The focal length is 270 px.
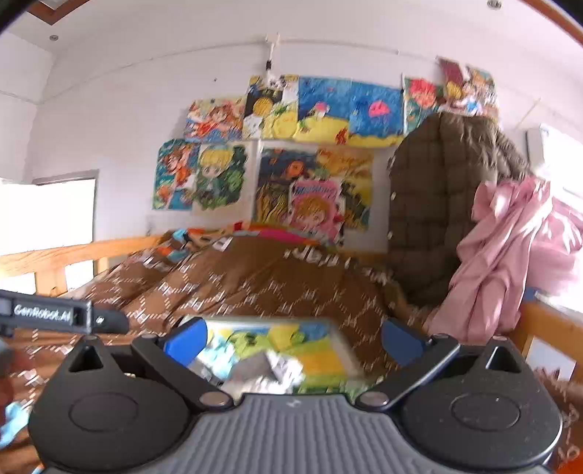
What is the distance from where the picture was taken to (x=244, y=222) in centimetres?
123.8

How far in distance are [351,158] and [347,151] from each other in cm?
3.7

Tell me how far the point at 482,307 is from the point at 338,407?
0.530 metres

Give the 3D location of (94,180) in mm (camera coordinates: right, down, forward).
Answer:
(-1251, -381, 1391)

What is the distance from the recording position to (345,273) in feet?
2.532

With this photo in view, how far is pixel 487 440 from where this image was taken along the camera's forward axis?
0.104 feet

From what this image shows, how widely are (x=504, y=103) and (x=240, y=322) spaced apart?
1771mm

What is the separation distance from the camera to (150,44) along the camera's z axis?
1324 mm

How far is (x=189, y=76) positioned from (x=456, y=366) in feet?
5.510

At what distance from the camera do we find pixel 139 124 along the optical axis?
1334mm

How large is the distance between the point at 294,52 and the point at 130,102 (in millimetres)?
1022

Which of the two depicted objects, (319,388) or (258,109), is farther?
(258,109)

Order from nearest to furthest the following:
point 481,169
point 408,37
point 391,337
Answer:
point 391,337, point 481,169, point 408,37

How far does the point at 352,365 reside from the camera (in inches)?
18.96

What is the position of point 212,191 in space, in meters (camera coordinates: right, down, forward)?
(-0.384, -0.222, 1.283)

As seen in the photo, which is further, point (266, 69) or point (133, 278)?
point (266, 69)

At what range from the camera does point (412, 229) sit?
0.838 m

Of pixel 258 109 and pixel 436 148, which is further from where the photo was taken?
pixel 258 109

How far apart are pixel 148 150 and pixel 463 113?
5.555 feet

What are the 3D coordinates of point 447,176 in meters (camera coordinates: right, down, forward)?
(0.471, -0.193, 0.725)

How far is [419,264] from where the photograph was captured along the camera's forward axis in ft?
2.500

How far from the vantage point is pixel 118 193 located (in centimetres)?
136.2

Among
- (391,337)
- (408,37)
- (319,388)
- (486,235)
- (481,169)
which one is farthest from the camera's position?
(408,37)
